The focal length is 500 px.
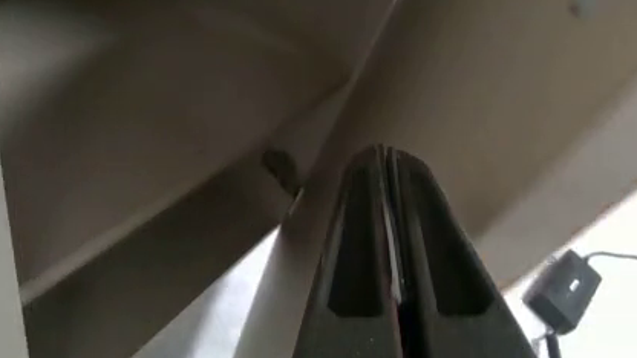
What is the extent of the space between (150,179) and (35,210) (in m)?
0.077

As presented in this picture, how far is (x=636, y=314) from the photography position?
3.540ft

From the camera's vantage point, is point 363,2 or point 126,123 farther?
point 363,2

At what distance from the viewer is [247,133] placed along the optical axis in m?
0.448

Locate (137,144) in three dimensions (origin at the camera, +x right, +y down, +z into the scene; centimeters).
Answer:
(-14.0, -2.7, 39.7)

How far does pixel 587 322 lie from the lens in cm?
100.2

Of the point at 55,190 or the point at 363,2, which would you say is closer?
the point at 55,190

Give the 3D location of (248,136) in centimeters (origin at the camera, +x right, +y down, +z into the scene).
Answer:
(-6.0, -3.7, 44.6)

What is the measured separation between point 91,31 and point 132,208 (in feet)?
0.666

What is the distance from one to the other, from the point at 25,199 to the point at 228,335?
0.477m

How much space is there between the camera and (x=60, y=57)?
0.431 metres

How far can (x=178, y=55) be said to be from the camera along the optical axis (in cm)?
48.6

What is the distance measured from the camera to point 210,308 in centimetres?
77.0

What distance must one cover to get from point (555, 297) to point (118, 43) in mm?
877

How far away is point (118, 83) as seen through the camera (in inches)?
17.08

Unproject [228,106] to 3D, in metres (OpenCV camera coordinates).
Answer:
(-0.081, -0.067, 0.465)

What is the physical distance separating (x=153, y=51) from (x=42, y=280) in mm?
249

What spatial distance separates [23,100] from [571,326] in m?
0.960

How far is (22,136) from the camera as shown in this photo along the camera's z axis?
1.201 feet

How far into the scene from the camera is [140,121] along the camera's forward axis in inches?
16.31
